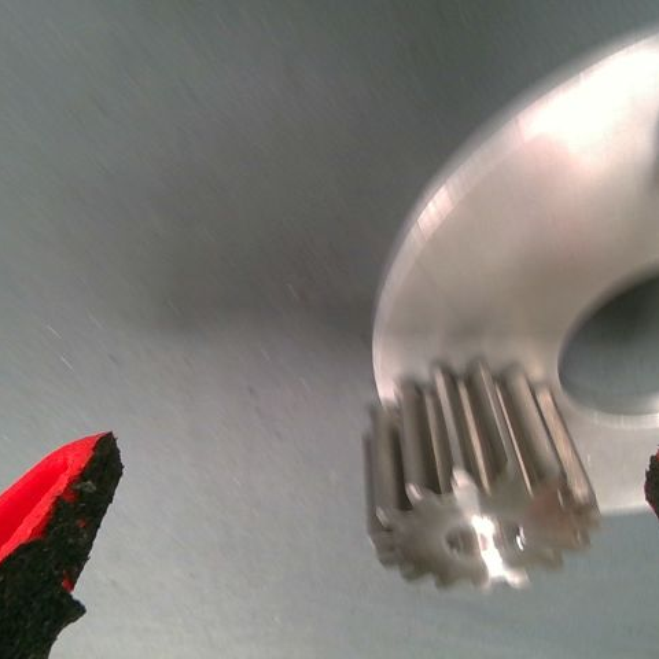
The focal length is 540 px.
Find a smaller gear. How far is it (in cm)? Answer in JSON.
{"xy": [481, 490], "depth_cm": 9.6}
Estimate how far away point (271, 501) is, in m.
0.175
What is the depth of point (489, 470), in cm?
9.7
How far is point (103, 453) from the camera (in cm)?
9.0
